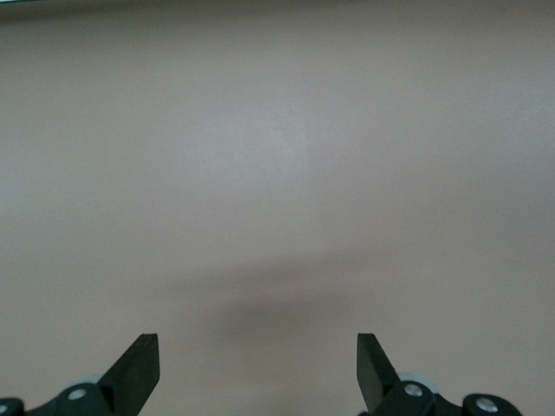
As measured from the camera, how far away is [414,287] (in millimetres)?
600

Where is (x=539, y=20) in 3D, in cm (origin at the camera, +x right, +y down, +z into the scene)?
(45.1, -33.3, 58.3)

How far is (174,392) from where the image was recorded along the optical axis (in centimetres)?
59.8

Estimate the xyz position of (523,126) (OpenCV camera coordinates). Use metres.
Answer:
(0.432, -0.151, 0.591)

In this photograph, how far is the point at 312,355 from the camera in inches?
23.67

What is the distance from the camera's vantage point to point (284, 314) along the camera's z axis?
596 millimetres

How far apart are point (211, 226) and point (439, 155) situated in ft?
1.377

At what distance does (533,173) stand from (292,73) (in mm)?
465

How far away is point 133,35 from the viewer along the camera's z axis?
0.566 meters

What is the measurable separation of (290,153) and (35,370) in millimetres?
591

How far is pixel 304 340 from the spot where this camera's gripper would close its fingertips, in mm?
469

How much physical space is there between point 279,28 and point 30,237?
0.562 metres

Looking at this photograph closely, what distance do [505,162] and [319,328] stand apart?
1.455 feet

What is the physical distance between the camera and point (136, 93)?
0.571 m

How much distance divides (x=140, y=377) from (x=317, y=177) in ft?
1.599

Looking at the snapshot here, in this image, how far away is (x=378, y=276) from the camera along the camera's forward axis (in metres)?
0.597

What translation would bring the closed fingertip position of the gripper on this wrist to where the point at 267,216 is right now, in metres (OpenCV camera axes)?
(-0.012, -0.054, 0.423)

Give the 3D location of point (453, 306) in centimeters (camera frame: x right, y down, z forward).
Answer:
(31.3, 17.1, 60.4)

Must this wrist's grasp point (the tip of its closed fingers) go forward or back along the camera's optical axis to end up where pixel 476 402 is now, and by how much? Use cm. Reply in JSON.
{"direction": "back", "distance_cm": 6.9}

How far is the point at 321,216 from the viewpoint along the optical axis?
1.934 feet

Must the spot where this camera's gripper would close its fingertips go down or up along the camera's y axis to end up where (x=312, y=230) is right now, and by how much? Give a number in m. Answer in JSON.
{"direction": "up", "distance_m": 0.029}

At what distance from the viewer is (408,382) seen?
0.354ft
